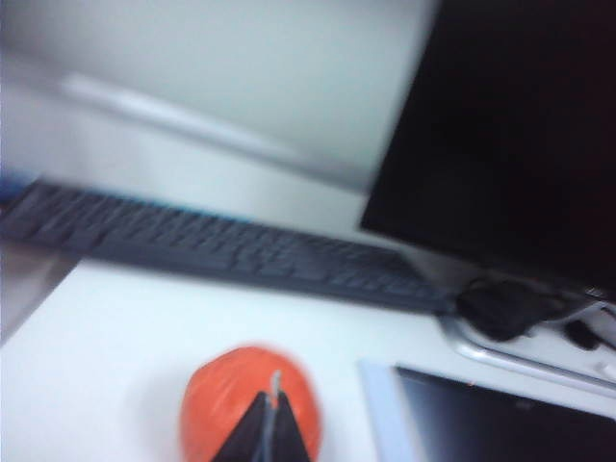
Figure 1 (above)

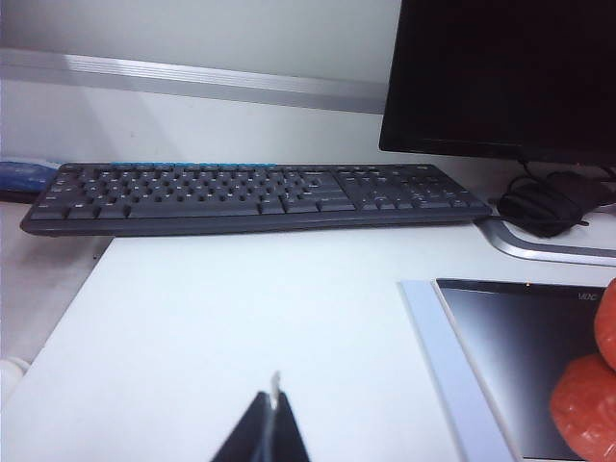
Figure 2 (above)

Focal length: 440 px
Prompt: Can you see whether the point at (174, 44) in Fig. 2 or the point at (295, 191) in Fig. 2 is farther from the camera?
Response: the point at (174, 44) in Fig. 2

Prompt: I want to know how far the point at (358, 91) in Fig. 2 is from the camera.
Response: about 55.4cm

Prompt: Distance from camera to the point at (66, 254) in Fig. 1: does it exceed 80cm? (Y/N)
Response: N

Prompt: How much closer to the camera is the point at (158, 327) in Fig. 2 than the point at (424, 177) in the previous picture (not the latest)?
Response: 13.2cm

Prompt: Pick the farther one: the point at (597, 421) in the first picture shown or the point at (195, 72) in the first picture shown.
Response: the point at (195, 72) in the first picture shown

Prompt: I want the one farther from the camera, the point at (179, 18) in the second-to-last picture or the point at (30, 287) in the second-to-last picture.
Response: the point at (179, 18) in the second-to-last picture

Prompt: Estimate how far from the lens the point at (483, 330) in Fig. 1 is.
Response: about 49.0cm

